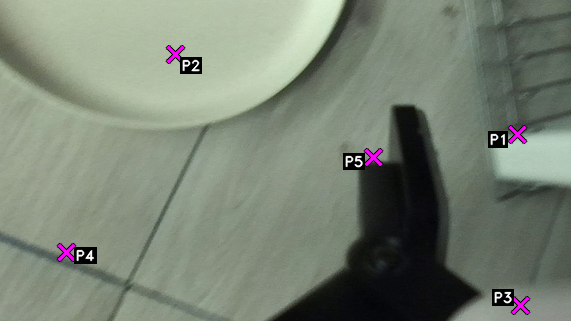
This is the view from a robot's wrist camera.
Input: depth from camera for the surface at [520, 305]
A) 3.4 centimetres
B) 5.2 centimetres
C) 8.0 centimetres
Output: C) 8.0 centimetres
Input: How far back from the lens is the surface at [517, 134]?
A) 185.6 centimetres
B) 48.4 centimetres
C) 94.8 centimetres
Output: B) 48.4 centimetres
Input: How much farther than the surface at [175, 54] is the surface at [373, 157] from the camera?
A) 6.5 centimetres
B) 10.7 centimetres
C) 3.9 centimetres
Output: A) 6.5 centimetres
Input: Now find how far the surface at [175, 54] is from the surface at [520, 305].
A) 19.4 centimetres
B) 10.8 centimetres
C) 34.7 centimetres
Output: C) 34.7 centimetres
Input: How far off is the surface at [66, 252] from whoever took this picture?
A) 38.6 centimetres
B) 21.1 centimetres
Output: A) 38.6 centimetres
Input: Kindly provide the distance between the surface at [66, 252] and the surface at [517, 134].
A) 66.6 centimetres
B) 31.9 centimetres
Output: B) 31.9 centimetres
